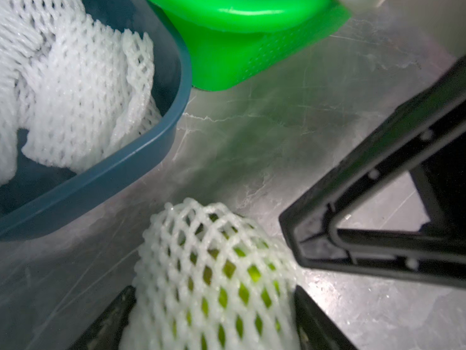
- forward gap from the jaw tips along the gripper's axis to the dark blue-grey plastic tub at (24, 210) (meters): 0.008
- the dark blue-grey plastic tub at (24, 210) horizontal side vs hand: left
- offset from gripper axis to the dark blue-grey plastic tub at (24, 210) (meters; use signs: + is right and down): [-0.078, -0.039]
